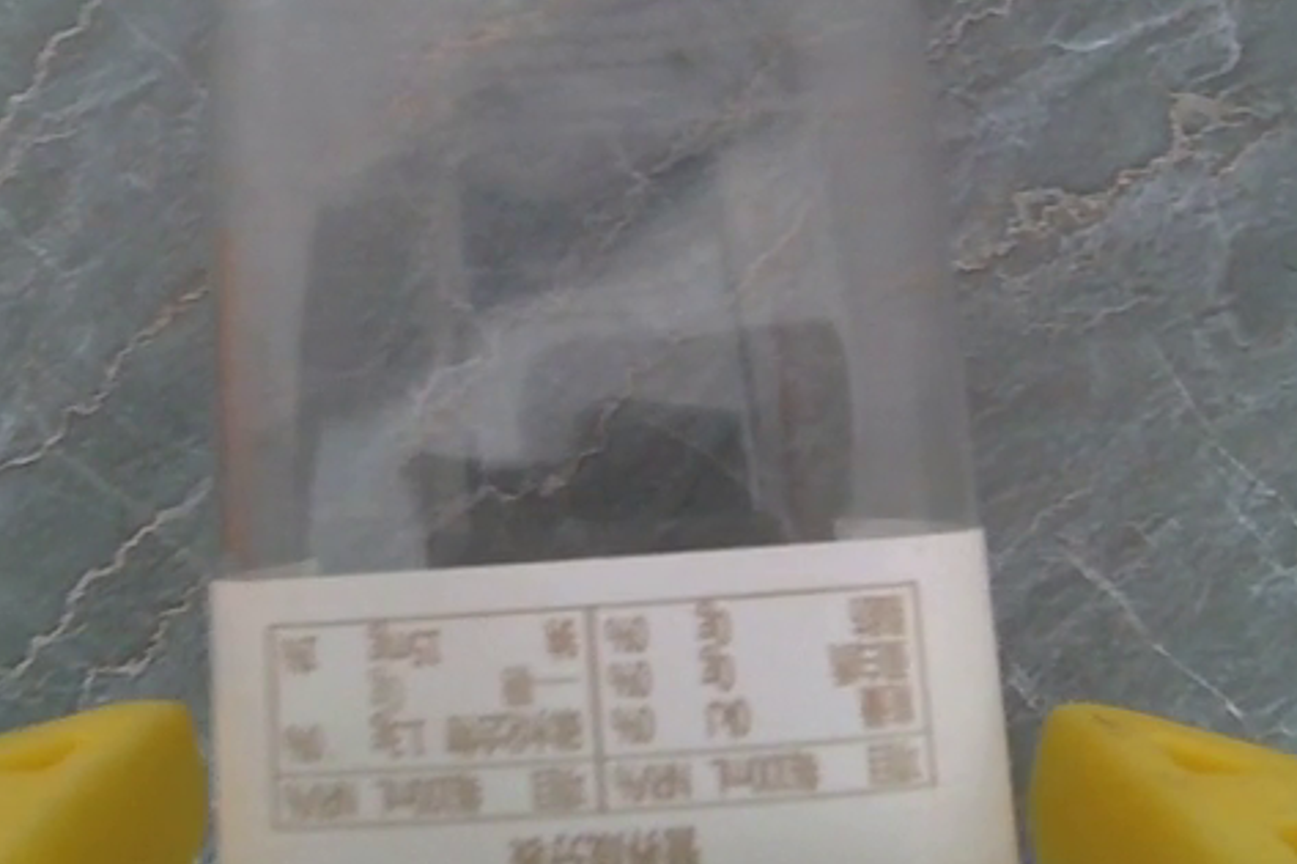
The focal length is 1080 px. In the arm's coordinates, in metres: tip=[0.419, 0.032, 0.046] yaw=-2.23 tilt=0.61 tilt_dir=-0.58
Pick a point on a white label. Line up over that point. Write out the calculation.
White label: at (653, 785)
Spot straight below the gripper: (618, 753)
Gap right in the image ≈ 0.004 m
Gap up in the image ≈ 0.007 m (as if seen from straight overhead; perspective puts the point's pixel below the landing spot)
Image right, in the arm's axes = (cos(yaw), sin(yaw)) = (cos(-2.23), sin(-2.23)) = (-0.612, -0.790)
Image up, in the arm's axes = (-sin(yaw), cos(yaw)) = (0.790, -0.612)
Move = gap right × image right + gap up × image up = 0.004 × (-0.612, -0.790) + 0.007 × (0.790, -0.612) = (0.003, -0.007) m
Target = tip + move = (0.419, 0.032) + (0.003, -0.007) = (0.422, 0.025) m
Distance to move = √(0.003² + (-0.007)²) = 0.008 m
Lined up before the move (within 0.02 m)? 0.008 < 0.02, so yes
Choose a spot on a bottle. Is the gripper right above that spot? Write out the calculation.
Bottle: at (588, 270)
Spot straight below the gripper: (618, 753)
Gap right in the image ≈ -0.005 m
Gap up in the image ≈ 0.048 m
Image right, in the arm's axes = (cos(yaw), sin(yaw)) = (cos(-2.23), sin(-2.23)) = (-0.612, -0.790)
Image up, in the arm's axes = (-sin(yaw), cos(yaw)) = (0.790, -0.612)
Move = gap right × image right + gap up × image up = -0.005 × (-0.612, -0.790) + 0.048 × (0.790, -0.612) = (0.041, -0.025) m
Target = tip + move = (0.419, 0.032) + (0.041, -0.025) = (0.460, 0.007) m
Distance to move = √(0.041² + (-0.025)²) = 0.048 m
Lined up (within 0.02 m)? 0.048 ≥ 0.02, so no
